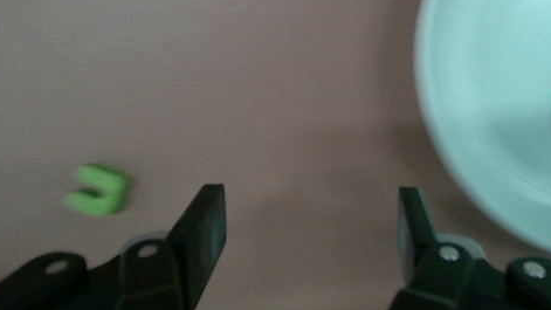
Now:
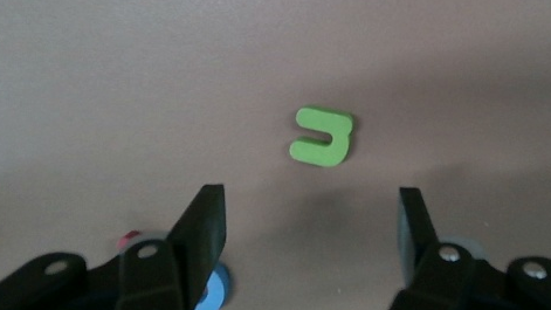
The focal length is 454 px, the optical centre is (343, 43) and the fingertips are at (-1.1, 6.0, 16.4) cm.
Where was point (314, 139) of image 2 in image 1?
[89, 192]
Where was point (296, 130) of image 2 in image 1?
[75, 183]
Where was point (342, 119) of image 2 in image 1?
[115, 178]
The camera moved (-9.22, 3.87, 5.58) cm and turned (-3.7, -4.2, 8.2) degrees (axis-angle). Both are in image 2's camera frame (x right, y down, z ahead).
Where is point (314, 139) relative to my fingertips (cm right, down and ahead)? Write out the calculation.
Match in image 1: (89, 192)
Lens distortion: small
With the camera's turn undone = (89, 192) rotated by (3.7, 4.2, -8.2) degrees = (156, 186)
Shift in x = 156 - 314 = -158 px
Pixels from centre = 156 - 343 = -187 px
Depth = (focal length · move right - pixels from centre · move ahead) / shift = (454 · (-9.22) - (-187) · 5.58) / (-158) = (-4185.88 - (-1043.46)) / (-158) = -3142.42 / (-158) = 19.9 cm
Right of the camera = (x - centre x) · depth / focal length = (314 - 343) · 19.9 / 454 = -1.3 cm
Down from the camera = (y - centre y) · depth / focal length = (139 - 43) · 19.9 / 454 = 4.2 cm
From the fingertips = (right, down, depth) - fingertips = (-1.3, 4.2, 19.9) - (-1.1, 6.0, 16.4) = (-0.2, -1.8, 3.5) cm
Would the fingertips close on that exact spot? no
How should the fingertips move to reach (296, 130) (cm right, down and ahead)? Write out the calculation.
Match in image 1: (75, 183)
Lens distortion: small
With the camera's turn undone = (75, 183) rotated by (3.7, 4.2, -8.2) degrees = (142, 179)
Shift in x = 142 - 296 = -154 px
Pixels from centre = 142 - 343 = -201 px
Depth = (focal length · move right - pixels from centre · move ahead) / shift = (454 · (-9.22) - (-201) · 5.58) / (-154) = (-4185.88 - (-1121.58)) / (-154) = -3064.3 / (-154) = 19.9 cm
Right of the camera = (x - centre x) · depth / focal length = (296 - 343) · 19.9 / 454 = -2.1 cm
Down from the camera = (y - centre y) · depth / focal length = (130 - 43) · 19.9 / 454 = 3.8 cm
From the fingertips = (right, down, depth) - fingertips = (-2.1, 3.8, 19.9) - (-1.1, 6.0, 16.4) = (-1.0, -2.2, 3.5) cm
Would the fingertips close on that exact spot? no
